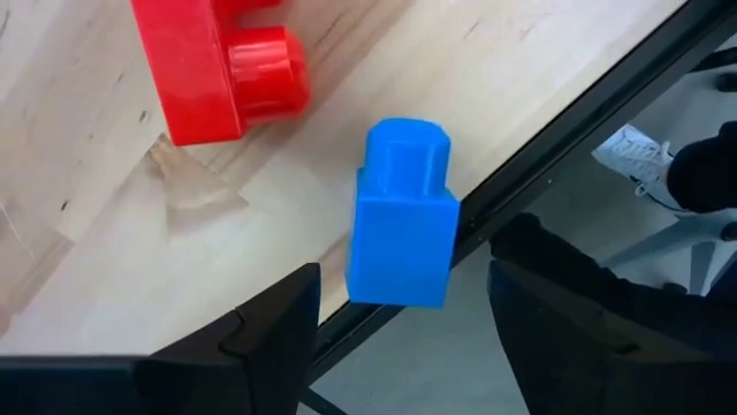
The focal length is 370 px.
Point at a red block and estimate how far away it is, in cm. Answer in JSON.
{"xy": [228, 69], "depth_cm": 9.6}
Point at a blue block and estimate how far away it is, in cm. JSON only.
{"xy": [405, 223], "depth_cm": 11.0}
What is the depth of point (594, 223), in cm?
15.1
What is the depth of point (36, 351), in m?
0.168
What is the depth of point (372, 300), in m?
0.119
